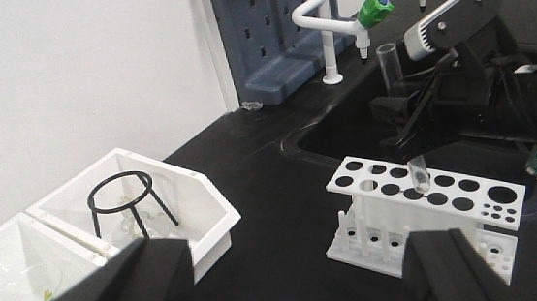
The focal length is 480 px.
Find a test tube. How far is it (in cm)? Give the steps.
Pixel: (386, 51)
Opposite edges: (384, 43), (394, 83)
Apparent size = √((394 - 384)² + (83 - 43)²) = 41 px
Actual size ≈ 3.8 cm
Distance = focal length · actual size / apparent size = 480 · 3.8 / 41 = 44.5 cm
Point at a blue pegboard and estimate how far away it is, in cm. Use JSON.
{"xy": [274, 55], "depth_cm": 106.4}
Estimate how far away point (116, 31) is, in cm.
77.0
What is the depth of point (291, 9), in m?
1.081
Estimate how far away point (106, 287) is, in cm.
9.8
